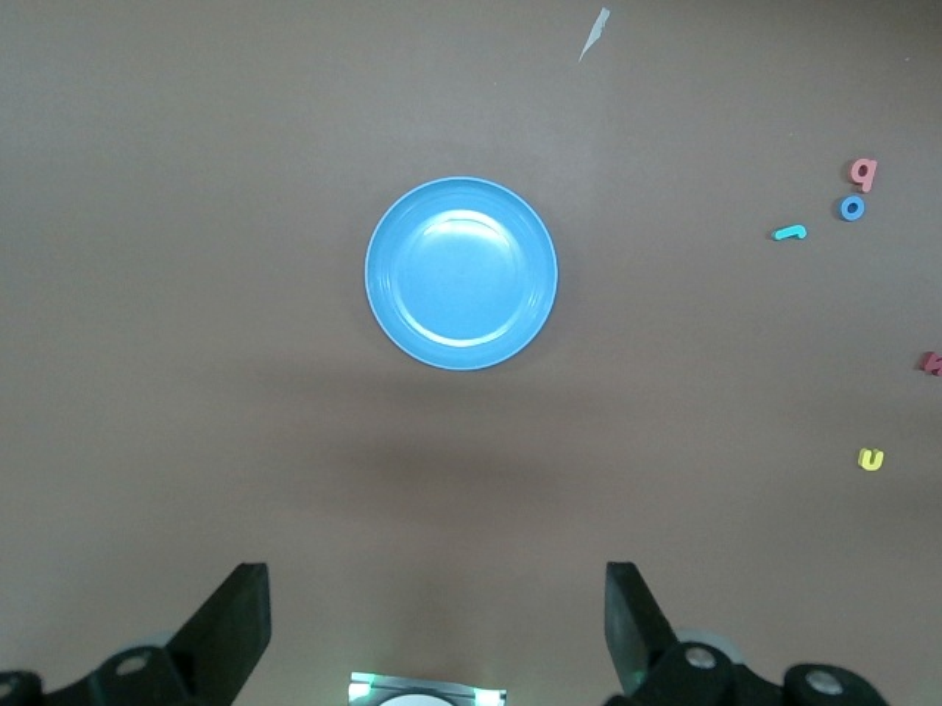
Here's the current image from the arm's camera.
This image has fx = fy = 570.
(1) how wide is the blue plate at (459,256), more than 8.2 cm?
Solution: yep
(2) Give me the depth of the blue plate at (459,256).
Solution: 59.9 cm
